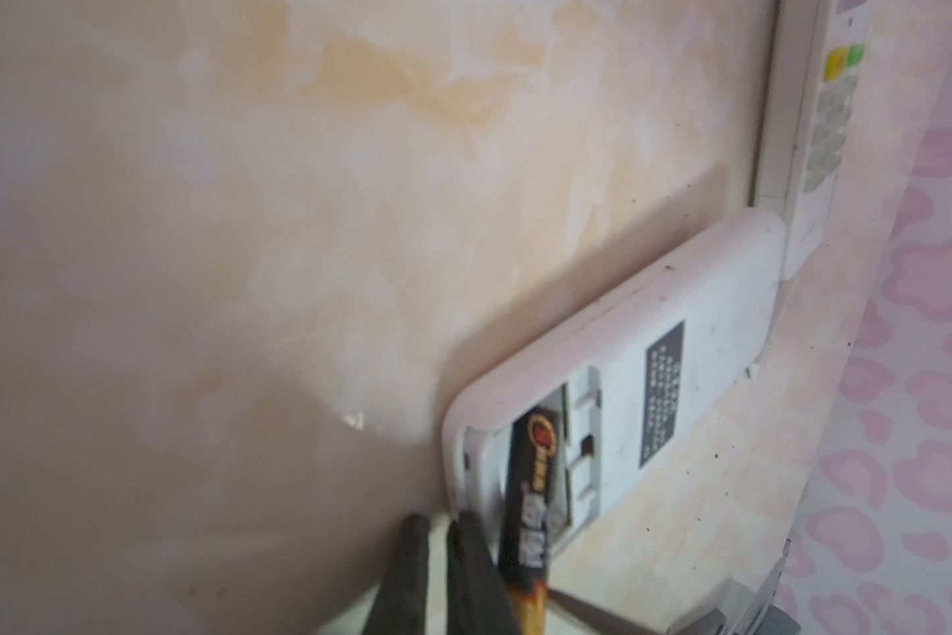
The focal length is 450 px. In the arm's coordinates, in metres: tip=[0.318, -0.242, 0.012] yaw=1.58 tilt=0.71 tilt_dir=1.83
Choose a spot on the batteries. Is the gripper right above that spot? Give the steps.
Batteries: at (527, 508)
Going straight down, the gripper lands at: (419, 527)
Offset right in the picture ≈ 0.013 m
Offset up in the picture ≈ 0.010 m
Picture right, in the arm's axes = (cos(yaw), sin(yaw)) = (cos(1.58), sin(1.58)) = (-0.009, 1.000)
Picture up, in the arm's axes = (-sin(yaw), cos(yaw)) = (-1.000, -0.009)
Move = offset right * picture right + offset up * picture up = 0.013 * (-0.009, 1.000) + 0.010 * (-1.000, -0.009) = (-0.010, 0.013) m
Target = tip + move = (0.318, -0.242) + (-0.010, 0.013) = (0.308, -0.229) m
Distance to move = sqrt((-0.010)^2 + 0.013^2) = 0.016 m
Lined up (within 0.02 m)? 0.016 < 0.02, so yes
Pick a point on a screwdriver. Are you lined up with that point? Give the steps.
Screwdriver: at (610, 621)
Going straight down, the gripper lands at: (419, 527)
Offset right in the picture ≈ 0.015 m
Offset up in the picture ≈ -0.002 m
Picture right, in the arm's axes = (cos(yaw), sin(yaw)) = (cos(1.58), sin(1.58)) = (-0.009, 1.000)
Picture up, in the arm's axes = (-sin(yaw), cos(yaw)) = (-1.000, -0.009)
Move = offset right * picture right + offset up * picture up = 0.015 * (-0.009, 1.000) + (-0.002) * (-1.000, -0.009) = (0.002, 0.015) m
Target = tip + move = (0.318, -0.242) + (0.002, 0.015) = (0.320, -0.227) m
Distance to move = sqrt(0.002^2 + 0.015^2) = 0.015 m
Lined up (within 0.02 m)? 0.015 < 0.02, so yes
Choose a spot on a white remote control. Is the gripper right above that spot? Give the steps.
White remote control: at (678, 300)
Going straight down, the gripper lands at: (419, 527)
Offset right in the picture ≈ 0.068 m
Offset up in the picture ≈ 0.039 m
Picture right, in the arm's axes = (cos(yaw), sin(yaw)) = (cos(1.58), sin(1.58)) = (-0.009, 1.000)
Picture up, in the arm's axes = (-sin(yaw), cos(yaw)) = (-1.000, -0.009)
Move = offset right * picture right + offset up * picture up = 0.068 * (-0.009, 1.000) + 0.039 * (-1.000, -0.009) = (-0.040, 0.068) m
Target = tip + move = (0.318, -0.242) + (-0.040, 0.068) = (0.278, -0.174) m
Distance to move = sqrt((-0.040)^2 + 0.068^2) = 0.079 m
Lined up (within 0.02 m)? 0.079 >= 0.02, so no
